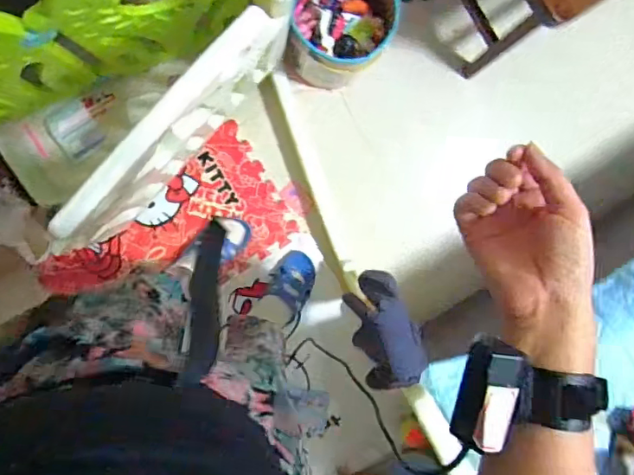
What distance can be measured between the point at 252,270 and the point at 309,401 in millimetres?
376

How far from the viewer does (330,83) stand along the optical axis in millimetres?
1240

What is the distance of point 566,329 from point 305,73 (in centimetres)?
101.6

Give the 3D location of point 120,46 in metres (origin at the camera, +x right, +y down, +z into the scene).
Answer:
(-0.461, -0.449, 1.169)

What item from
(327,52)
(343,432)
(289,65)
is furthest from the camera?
(343,432)

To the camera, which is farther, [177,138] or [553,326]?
[177,138]

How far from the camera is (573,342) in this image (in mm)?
355

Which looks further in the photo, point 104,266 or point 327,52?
point 104,266

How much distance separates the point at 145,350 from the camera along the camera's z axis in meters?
0.428

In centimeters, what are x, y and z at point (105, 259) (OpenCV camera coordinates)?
(-51.7, 5.1, 126.5)

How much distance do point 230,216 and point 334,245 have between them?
0.887 ft

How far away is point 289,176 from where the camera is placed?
132.2cm

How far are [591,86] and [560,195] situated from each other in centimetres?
127.7

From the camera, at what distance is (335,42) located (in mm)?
1058

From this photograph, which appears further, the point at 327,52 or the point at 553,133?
the point at 553,133

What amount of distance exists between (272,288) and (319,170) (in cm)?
31.7

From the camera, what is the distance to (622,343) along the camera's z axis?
35.64 inches

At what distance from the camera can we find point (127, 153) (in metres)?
0.733

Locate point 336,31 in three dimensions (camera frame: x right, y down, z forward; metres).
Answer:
(0.039, -0.440, 1.069)

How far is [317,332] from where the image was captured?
1.322 m

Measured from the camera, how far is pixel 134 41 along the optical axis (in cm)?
117.3

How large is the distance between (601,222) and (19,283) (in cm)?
147.5

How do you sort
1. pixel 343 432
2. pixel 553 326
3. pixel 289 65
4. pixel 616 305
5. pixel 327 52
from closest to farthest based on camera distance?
pixel 553 326
pixel 616 305
pixel 327 52
pixel 289 65
pixel 343 432
